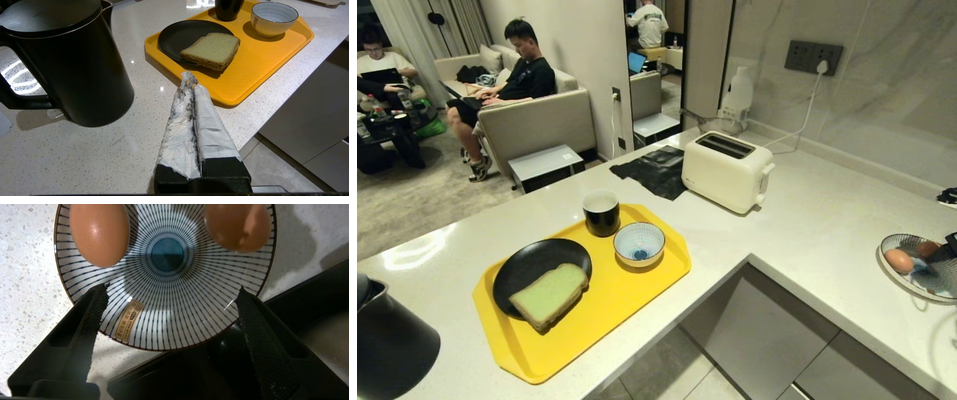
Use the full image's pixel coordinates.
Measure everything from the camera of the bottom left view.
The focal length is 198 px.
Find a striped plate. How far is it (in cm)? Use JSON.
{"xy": [170, 321], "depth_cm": 19.7}
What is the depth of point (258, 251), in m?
0.18
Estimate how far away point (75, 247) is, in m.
0.15
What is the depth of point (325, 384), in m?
0.07
